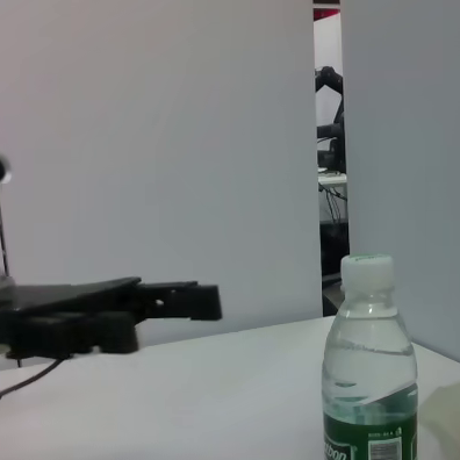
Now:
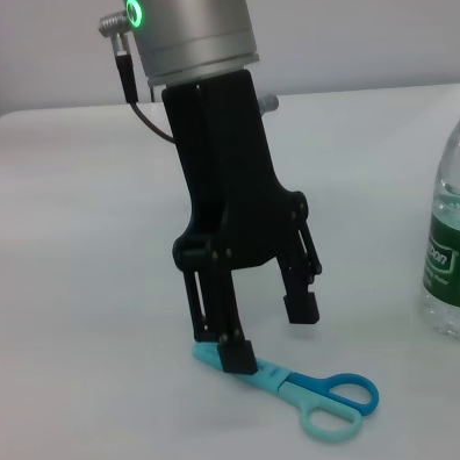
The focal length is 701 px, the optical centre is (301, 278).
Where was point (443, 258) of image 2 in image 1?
[342, 456]
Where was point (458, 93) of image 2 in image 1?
[319, 325]
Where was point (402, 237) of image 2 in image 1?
[296, 455]
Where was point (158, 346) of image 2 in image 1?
out of view
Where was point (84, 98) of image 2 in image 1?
out of view
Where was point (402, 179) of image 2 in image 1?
[286, 402]
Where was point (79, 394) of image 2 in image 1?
out of view
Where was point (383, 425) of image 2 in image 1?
out of view
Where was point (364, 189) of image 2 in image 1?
[250, 416]
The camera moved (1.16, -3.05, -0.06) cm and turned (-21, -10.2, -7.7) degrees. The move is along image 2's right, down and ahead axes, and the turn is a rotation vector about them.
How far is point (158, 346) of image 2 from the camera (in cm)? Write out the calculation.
In image 1: out of view, so can't triangulate
Depth by eye ≈ 44.7 cm
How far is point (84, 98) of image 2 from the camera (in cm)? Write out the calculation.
In image 1: out of view, so can't triangulate
Depth by eye ≈ 80.9 cm
